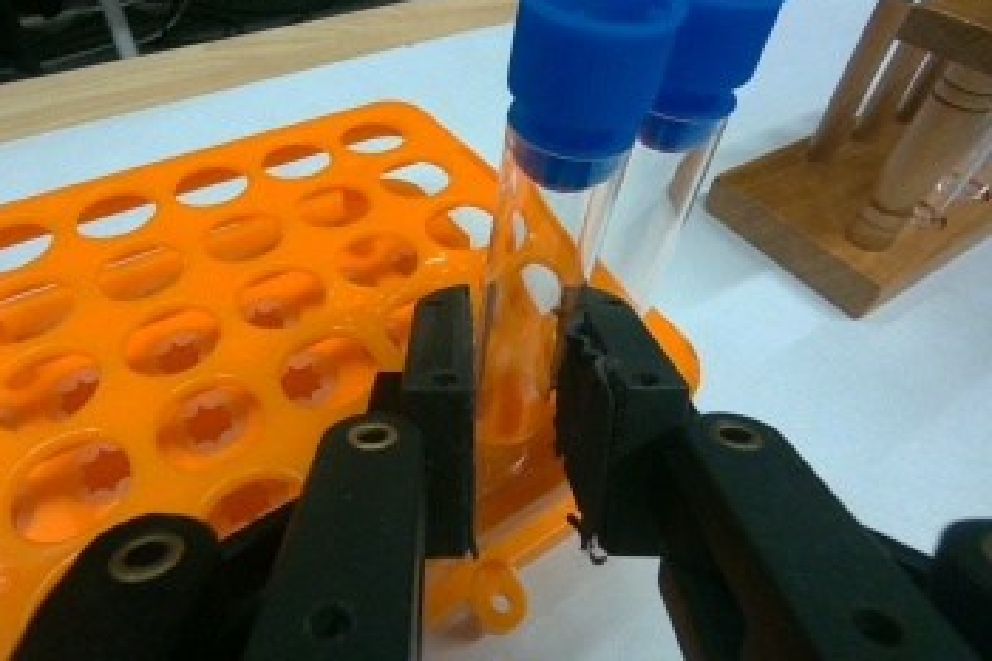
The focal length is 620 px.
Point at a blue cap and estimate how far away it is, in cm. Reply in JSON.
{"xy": [593, 29], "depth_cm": 4.8}
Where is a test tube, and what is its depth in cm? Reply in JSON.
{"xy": [724, 29], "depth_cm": 6.1}
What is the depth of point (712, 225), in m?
0.226
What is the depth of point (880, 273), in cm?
19.0
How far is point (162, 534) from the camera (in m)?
0.060
